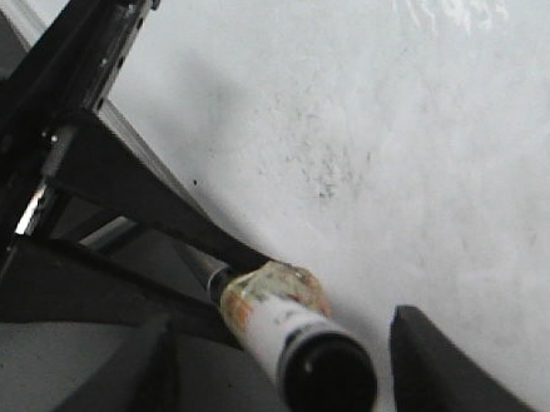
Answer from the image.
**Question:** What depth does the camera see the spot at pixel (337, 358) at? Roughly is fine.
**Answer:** 4 inches

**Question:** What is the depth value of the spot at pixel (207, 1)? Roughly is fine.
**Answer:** 11 inches

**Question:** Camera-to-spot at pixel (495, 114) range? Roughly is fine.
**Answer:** 8 inches

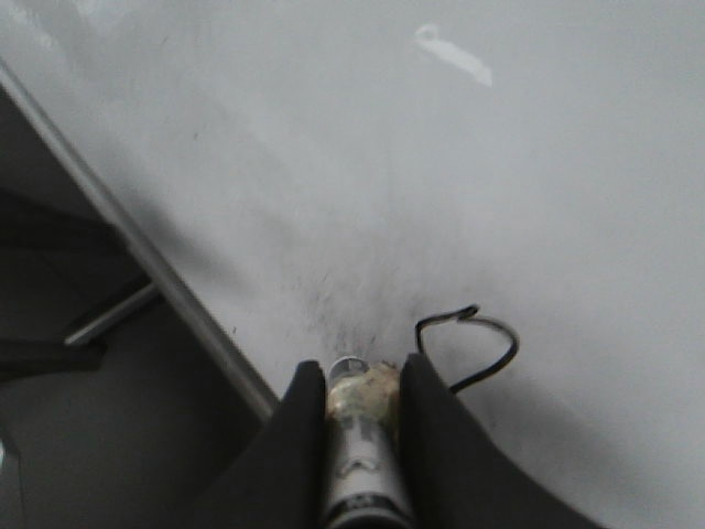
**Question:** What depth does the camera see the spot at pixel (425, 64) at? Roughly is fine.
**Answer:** 8 inches

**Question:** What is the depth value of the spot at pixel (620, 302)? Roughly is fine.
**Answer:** 7 inches

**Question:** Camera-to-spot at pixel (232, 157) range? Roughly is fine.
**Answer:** 12 inches

